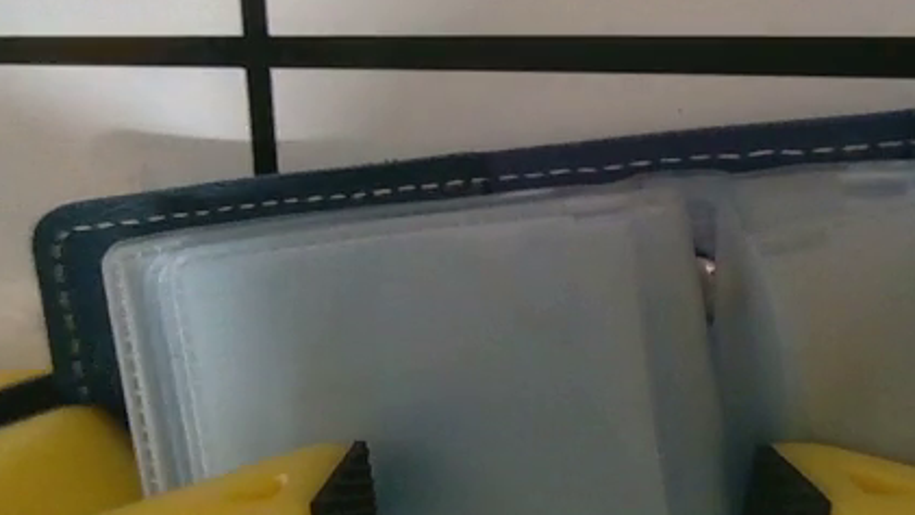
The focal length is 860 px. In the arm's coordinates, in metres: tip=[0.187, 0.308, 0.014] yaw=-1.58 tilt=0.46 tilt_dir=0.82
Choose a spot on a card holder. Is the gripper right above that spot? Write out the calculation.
Card holder: at (509, 357)
Spot straight below the gripper: (568, 486)
Gap right in the image ≈ -0.005 m
Gap up in the image ≈ 0.015 m
Image right, in the arm's axes = (cos(yaw), sin(yaw)) = (cos(-1.58), sin(-1.58)) = (-0.009, -1.000)
Image up, in the arm's axes = (-sin(yaw), cos(yaw)) = (1.000, -0.009)
Move = gap right × image right + gap up × image up = -0.005 × (-0.009, -1.000) + 0.015 × (1.000, -0.009) = (0.015, 0.005) m
New position = tip + move = (0.187, 0.308) + (0.015, 0.005) = (0.202, 0.313) m
Distance to move = √(0.015² + 0.005²) = 0.016 m
Lined up (within 0.02 m)? 0.016 < 0.02, so yes
